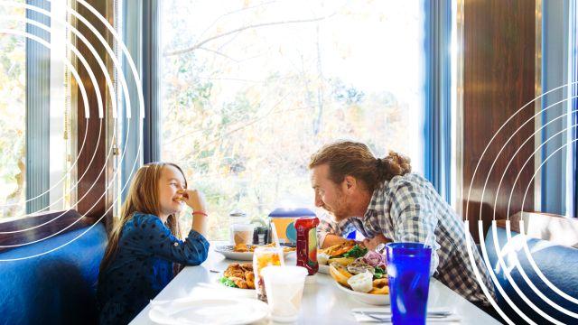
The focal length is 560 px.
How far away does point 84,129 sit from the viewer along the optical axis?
289 cm

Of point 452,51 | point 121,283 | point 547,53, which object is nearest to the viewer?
point 121,283

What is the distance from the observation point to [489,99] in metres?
2.96

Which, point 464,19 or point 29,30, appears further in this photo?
point 464,19

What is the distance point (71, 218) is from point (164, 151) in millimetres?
1205

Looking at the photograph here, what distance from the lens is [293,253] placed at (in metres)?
2.53

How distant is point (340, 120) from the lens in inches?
148

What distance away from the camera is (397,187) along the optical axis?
2.11m

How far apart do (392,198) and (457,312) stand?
2.45 ft

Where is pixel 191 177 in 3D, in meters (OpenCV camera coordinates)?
(-0.66, 0.10, 3.78)

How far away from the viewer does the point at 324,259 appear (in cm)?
204

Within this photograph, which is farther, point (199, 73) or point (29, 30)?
point (199, 73)

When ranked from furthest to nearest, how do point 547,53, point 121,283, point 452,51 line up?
point 452,51 → point 547,53 → point 121,283

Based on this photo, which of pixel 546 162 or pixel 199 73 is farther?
pixel 199 73

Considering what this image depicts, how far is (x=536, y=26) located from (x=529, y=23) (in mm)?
61

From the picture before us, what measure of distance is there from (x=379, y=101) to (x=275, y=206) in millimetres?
994

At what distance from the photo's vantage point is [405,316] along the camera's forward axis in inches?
48.3

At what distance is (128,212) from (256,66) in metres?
1.63

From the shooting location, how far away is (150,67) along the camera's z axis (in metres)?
3.65

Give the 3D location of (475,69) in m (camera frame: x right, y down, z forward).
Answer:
(1.02, -0.51, 3.05)

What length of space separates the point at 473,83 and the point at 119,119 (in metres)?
1.98

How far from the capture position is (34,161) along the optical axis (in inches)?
103

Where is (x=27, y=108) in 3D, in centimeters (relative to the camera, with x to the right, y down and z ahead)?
(-120, -25, 257)
